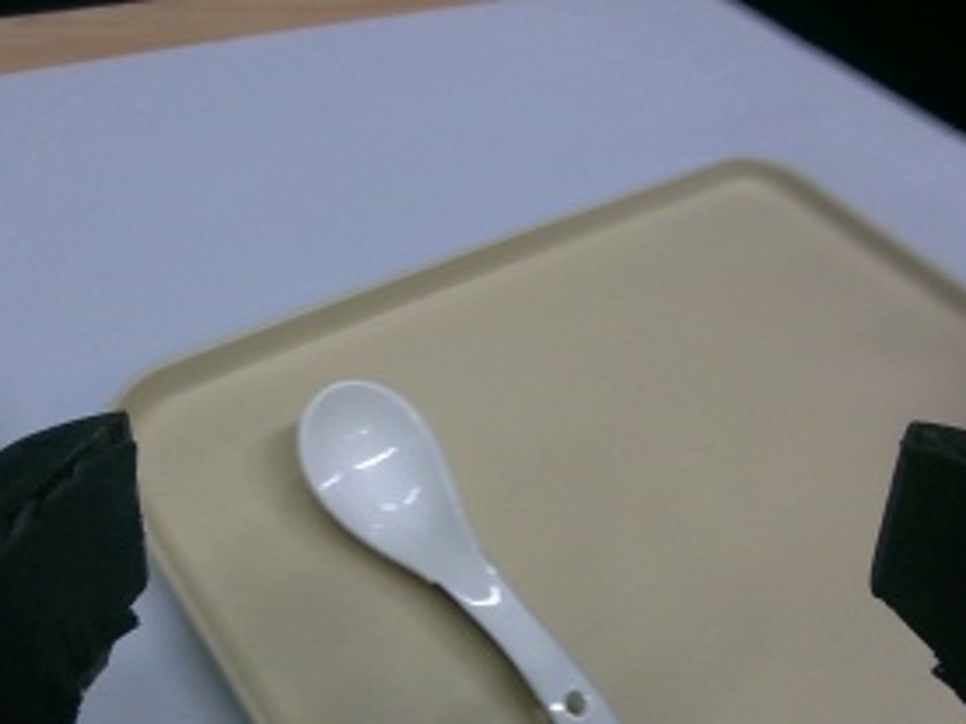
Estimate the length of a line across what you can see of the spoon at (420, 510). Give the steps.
Real size: about 12.3 cm
Edge pixels: (313, 400), (608, 703)
Apparent size = sqrt((608 - 313)^2 + (703 - 400)^2) = 423 px
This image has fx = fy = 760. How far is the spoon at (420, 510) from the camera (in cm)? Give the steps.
Depth = focal length * real size / apparent size = 760 * 12.3 / 423 = 22.1 cm
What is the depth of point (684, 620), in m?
0.23
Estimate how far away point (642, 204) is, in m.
0.37
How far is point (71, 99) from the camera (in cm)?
35.7
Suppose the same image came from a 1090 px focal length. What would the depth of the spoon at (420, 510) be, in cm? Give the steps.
Depth = focal length * real size / apparent size = 1090 * 12.3 / 423 = 31.7 cm
